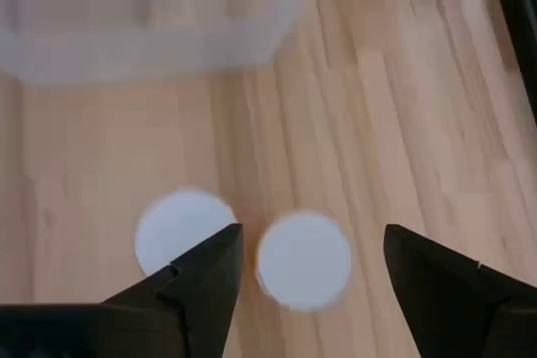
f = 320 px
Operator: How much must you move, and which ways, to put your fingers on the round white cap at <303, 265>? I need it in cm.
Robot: left by 0, down by 3, forward by 3
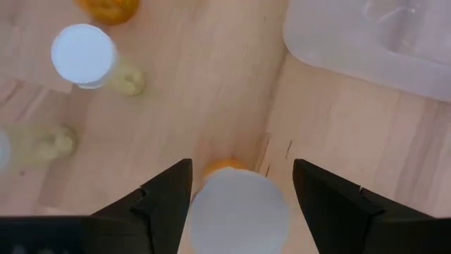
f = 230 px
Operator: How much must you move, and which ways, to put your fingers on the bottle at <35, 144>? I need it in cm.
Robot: left by 12, up by 0, forward by 2
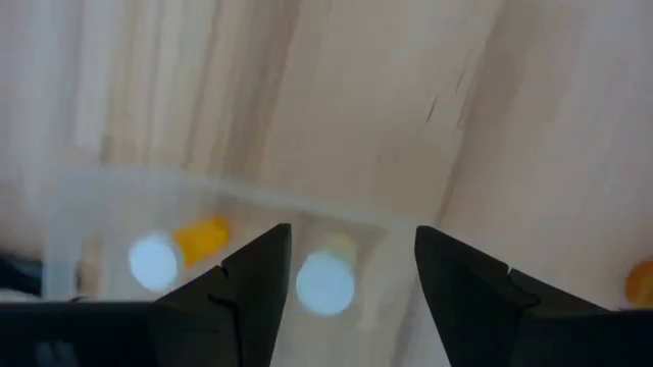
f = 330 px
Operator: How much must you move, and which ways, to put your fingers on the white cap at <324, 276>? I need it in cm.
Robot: left by 1, down by 3, forward by 2
